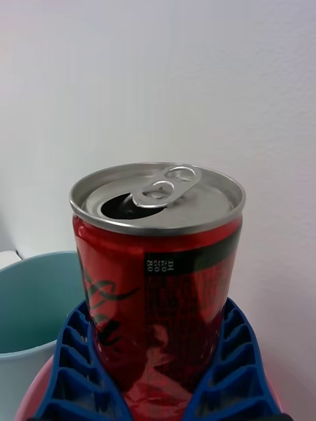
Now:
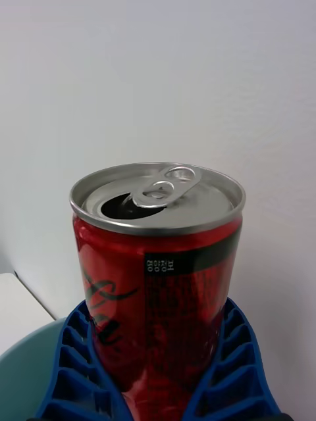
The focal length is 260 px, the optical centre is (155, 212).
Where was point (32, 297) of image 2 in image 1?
hidden
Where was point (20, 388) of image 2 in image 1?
[10, 301]
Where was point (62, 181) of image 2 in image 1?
[52, 156]
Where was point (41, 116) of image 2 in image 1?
[37, 104]
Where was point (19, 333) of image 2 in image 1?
hidden
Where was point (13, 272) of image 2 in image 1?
[14, 250]
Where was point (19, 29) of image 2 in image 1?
[23, 37]
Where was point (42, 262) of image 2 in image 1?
[38, 232]
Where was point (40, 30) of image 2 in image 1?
[37, 38]
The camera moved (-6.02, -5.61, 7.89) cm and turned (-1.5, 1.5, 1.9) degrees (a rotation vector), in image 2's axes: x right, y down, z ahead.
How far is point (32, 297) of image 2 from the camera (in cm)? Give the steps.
Match in image 1: hidden, so can't triangulate
Depth by eye: about 64.3 cm
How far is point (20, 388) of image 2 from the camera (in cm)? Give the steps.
Match in image 1: (10, 301)
Lens distortion: too large to triangulate
Depth by eye: about 23.9 cm
